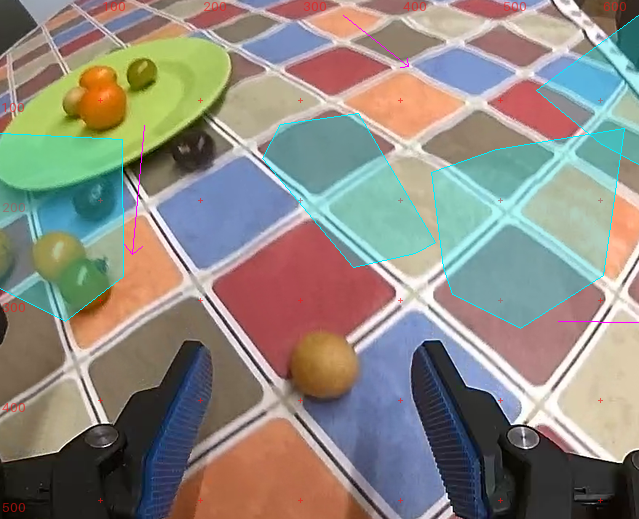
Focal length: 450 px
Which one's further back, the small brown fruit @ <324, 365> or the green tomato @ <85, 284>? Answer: green tomato
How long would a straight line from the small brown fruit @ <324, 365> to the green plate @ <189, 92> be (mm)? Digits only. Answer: 254
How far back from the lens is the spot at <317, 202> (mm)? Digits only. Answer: 243
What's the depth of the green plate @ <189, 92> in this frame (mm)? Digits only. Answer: 322
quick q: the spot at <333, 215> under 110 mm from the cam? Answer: no
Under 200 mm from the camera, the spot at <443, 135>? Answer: no
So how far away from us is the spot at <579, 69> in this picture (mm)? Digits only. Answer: 316
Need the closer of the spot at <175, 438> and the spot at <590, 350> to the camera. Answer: spot at <175, 438>
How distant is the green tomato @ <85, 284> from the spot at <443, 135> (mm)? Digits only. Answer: 226
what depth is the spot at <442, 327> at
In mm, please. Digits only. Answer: 188
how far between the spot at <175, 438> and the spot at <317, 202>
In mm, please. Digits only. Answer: 172
